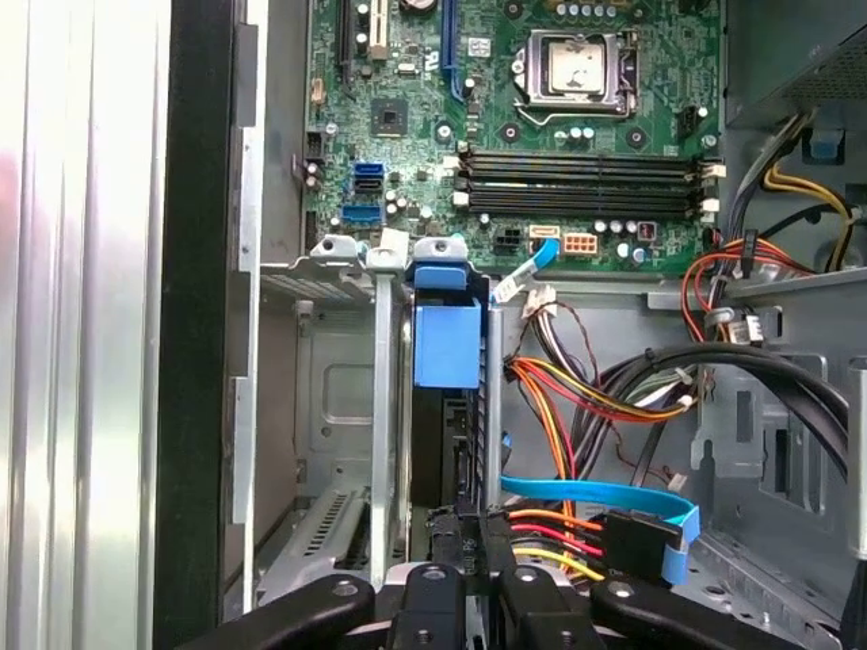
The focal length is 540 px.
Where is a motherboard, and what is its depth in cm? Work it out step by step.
Position in the image: (504, 125)
Edge pixels: (306, 137), (718, 137)
Size in the image = 718 − 306 = 412 px
Real size ≈ 24.4 cm
Distance = focal length × real size ÷ size in the image = 540 × 24.4 ÷ 412 = 32.0 cm
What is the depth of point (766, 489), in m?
0.275
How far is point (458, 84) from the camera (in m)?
0.317
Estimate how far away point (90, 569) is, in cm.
32.8
